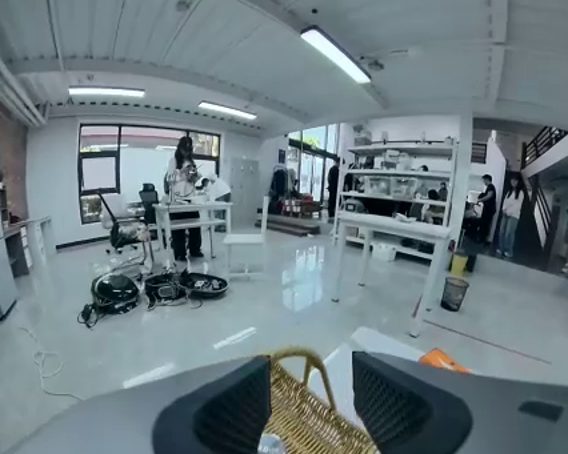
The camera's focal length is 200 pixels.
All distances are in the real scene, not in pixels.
The direct distance between the point at 212,308 and the point at 286,95 works out to 3.80 metres.
Along the camera's viewing axis, the point at 268,284 is 1.97 metres out.
The range from the camera to the point at 150,336 is 1.10 metres.
Of the point at 212,308 and the point at 371,75, the more distant from the viewpoint is the point at 371,75.
Of the point at 448,155 and the point at 286,95, the more distant from the viewpoint is the point at 286,95.
